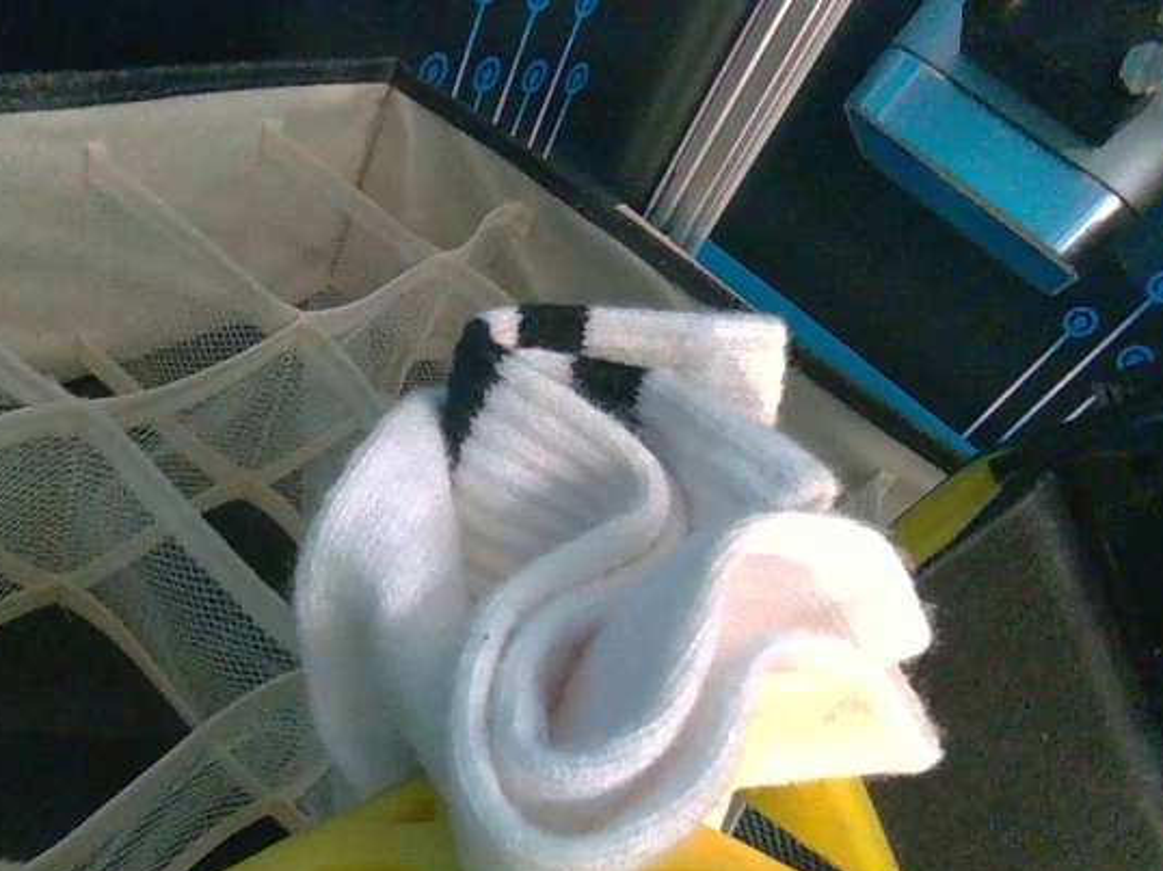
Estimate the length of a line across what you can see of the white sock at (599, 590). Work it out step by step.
True span ≈ 5.3 cm
Edge pixels: (319, 718), (832, 484)
Span in pixels = sqrt((832 - 319)^2 + (718 - 484)^2) = 564 px
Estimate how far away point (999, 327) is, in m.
0.534
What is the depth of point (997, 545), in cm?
10.1
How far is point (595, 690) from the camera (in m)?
0.064
